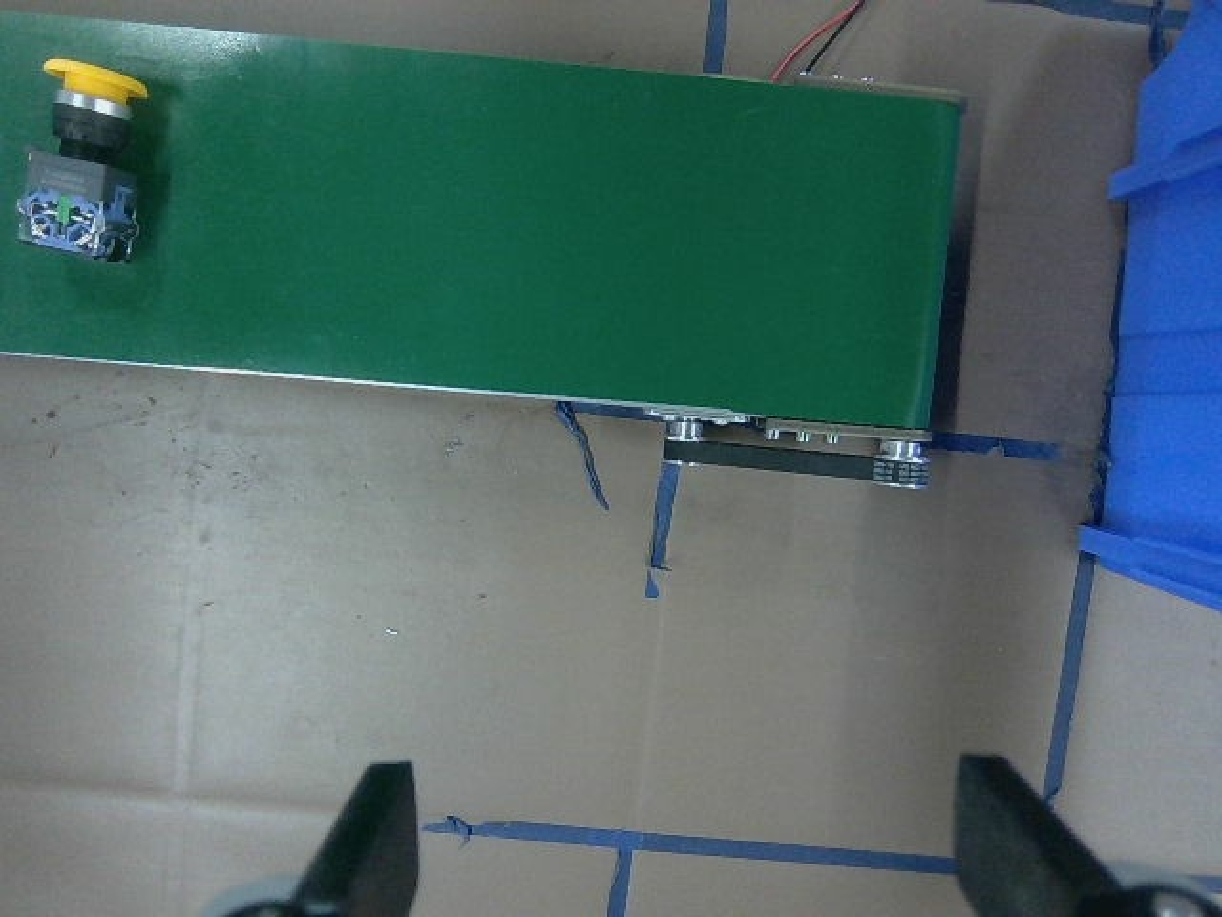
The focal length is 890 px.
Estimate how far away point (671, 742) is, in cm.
49.2
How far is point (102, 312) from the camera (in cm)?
40.1
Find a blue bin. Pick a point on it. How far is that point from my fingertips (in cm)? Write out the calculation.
Where the fingertips would meet: pixel (680, 778), depth ≈ 16.0 cm
Blue bin: pixel (1159, 533), depth ≈ 43.3 cm
Ahead = object depth - fingertip depth = 43.3 - 16.0 = 27.3 cm
Right of the fingertips ≈ 25.5 cm
Down from the fingertips ≈ -2.1 cm
Distance = sqrt(ahead^2 + right^2 + down^2) = sqrt(27.3^2 + 25.5^2 + (-2.1)^2) = 37.4 cm
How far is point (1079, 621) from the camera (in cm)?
49.4
